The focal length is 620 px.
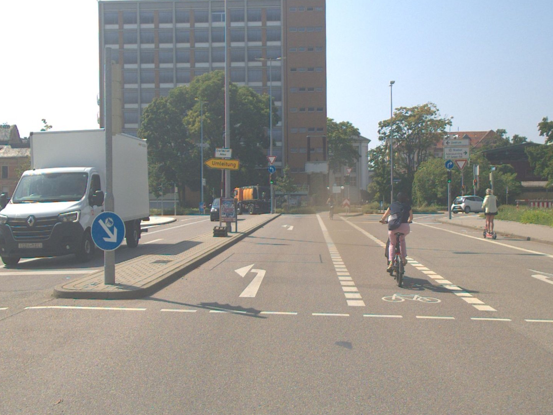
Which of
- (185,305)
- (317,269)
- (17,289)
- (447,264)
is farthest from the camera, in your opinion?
(447,264)

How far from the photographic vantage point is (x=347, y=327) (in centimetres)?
734

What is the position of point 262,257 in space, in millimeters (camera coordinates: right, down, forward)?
(-357, 1208, 15633)

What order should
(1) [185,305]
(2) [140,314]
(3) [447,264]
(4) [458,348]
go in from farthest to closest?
(3) [447,264]
(1) [185,305]
(2) [140,314]
(4) [458,348]

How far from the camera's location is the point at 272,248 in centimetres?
1845

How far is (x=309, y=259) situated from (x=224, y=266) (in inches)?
103

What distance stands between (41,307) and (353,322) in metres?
4.33

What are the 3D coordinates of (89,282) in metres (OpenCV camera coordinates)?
(-3.05, 1.17, 10.04)

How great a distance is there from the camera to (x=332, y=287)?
10.6m

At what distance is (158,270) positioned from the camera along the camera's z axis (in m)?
11.7

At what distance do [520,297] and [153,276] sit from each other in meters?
6.12

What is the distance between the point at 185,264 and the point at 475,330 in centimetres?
691

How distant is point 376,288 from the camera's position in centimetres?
1063

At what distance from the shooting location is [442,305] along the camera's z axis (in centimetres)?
901

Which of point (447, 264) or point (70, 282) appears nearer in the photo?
point (70, 282)

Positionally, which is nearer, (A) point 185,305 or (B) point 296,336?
(B) point 296,336

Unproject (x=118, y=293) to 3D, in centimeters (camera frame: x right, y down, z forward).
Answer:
(-239, 124, 938)

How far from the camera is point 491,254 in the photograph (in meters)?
17.3

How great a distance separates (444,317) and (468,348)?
1.60m

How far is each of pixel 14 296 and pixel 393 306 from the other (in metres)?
5.93

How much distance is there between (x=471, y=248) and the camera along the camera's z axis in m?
19.3

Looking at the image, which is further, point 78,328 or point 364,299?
point 364,299

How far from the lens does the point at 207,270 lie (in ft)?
42.0
